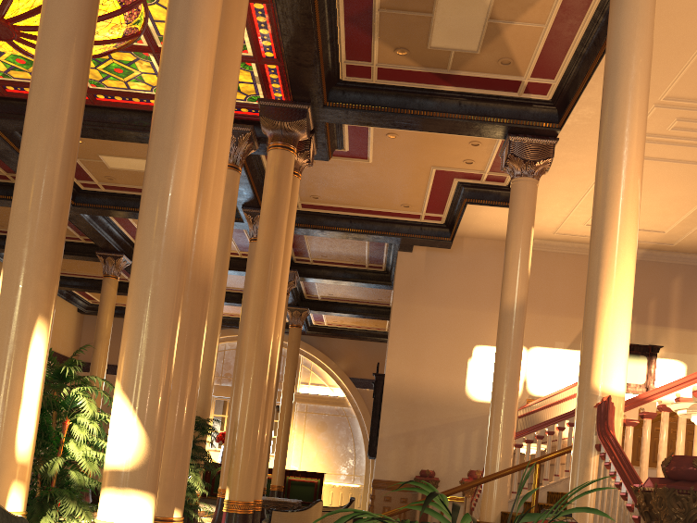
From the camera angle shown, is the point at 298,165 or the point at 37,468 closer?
the point at 37,468

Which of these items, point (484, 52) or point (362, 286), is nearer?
point (484, 52)

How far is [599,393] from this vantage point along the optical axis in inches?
226

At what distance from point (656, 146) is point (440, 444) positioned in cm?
680

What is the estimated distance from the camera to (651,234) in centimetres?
1512

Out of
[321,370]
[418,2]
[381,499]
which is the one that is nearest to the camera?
[418,2]

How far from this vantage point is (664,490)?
3.79 meters

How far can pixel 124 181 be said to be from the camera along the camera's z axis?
15.1 m

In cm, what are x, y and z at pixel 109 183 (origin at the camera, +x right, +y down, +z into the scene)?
(-434, -136, 1522)

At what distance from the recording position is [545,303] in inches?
622

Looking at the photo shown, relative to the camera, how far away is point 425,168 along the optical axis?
42.6 ft

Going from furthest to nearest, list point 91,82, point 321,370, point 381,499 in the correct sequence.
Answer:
point 321,370
point 381,499
point 91,82

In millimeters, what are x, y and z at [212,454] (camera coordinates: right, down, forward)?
(-4450, 6370, 26281)

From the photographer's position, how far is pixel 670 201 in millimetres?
13465

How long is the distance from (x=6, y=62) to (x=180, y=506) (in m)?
7.57

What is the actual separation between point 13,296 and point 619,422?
4.25m

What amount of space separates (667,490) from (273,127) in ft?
25.5

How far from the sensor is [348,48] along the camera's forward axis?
982 cm

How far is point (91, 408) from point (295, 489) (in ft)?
60.2

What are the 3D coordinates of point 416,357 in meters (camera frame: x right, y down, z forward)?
(1.38, 1.89, 15.80)

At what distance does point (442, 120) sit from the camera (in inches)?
418

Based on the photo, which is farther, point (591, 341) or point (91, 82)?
point (91, 82)

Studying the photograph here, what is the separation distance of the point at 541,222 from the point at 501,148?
170 inches
